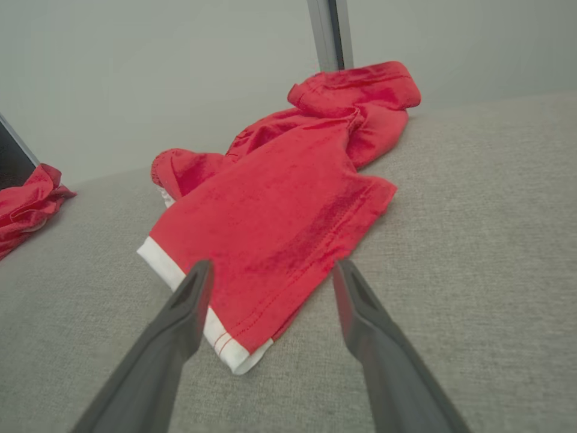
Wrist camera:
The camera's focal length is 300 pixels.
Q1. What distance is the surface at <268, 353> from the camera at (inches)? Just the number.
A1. 5.5

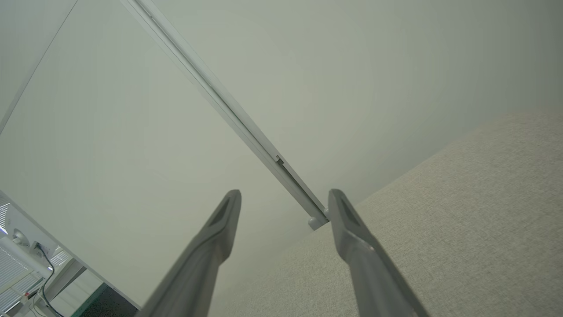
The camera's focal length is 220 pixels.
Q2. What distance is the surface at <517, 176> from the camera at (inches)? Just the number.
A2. 9.4

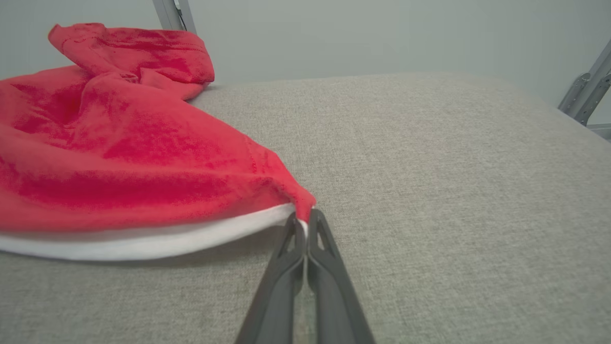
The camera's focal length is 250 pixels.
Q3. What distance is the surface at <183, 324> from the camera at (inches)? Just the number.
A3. 3.5

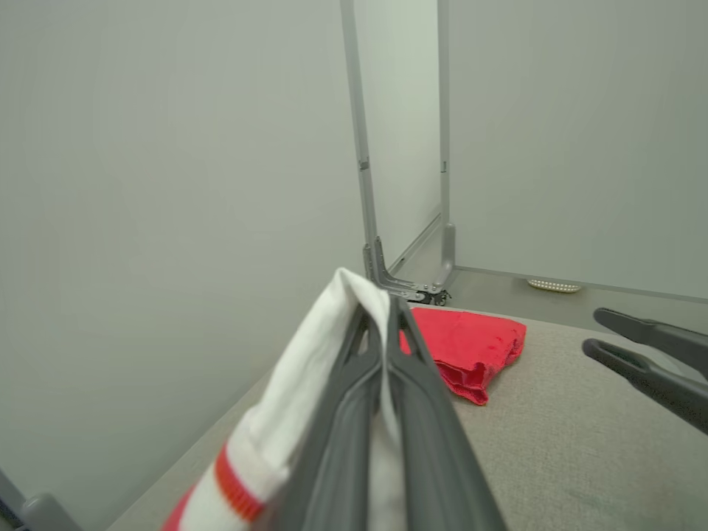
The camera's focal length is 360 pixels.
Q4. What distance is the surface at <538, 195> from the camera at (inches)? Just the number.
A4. 26.7

